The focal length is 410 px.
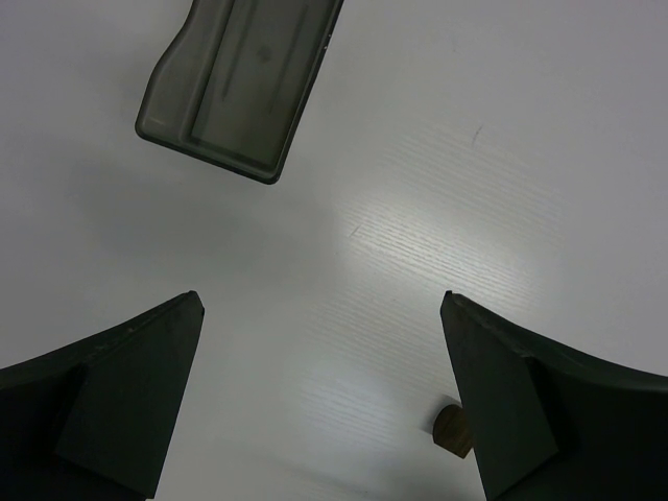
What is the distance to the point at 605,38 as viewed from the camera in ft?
0.961

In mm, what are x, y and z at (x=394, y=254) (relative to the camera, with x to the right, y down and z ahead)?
(41, 2, 302)

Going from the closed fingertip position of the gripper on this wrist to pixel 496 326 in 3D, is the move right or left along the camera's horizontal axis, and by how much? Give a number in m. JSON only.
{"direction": "right", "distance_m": 0.048}

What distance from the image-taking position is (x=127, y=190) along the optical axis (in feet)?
0.910

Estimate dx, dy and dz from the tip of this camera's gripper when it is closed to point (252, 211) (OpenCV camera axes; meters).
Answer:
(-0.054, -0.046, 0.138)

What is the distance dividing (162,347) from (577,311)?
0.319m

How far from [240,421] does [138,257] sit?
0.144m

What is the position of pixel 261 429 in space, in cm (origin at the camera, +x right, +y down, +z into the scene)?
(-5.9, 13.7, 31.3)

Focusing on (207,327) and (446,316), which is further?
(207,327)

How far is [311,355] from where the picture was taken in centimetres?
30.8

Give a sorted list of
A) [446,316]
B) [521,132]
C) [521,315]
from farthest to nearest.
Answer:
[521,315] > [521,132] > [446,316]

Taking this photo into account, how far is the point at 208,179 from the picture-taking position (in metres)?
0.281

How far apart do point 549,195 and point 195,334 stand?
0.275 metres

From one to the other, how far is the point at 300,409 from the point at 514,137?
260 mm

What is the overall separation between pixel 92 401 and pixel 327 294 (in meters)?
0.221

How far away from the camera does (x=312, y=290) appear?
0.301 meters

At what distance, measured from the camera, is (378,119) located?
11.27 inches

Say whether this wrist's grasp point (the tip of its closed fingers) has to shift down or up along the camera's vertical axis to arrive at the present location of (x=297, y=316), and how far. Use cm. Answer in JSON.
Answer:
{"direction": "down", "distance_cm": 3.0}

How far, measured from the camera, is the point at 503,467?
3.82 inches

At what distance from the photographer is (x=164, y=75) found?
25.9 centimetres

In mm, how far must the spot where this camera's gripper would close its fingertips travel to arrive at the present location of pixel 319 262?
149

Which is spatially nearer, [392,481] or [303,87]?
[303,87]

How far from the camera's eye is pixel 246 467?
1.040 feet

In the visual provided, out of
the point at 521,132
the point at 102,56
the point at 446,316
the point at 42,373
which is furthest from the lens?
the point at 521,132

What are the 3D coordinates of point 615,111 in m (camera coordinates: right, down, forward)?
(0.207, -0.104, 0.302)

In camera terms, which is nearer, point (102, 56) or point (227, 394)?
point (102, 56)

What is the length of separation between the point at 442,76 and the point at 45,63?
0.861ft
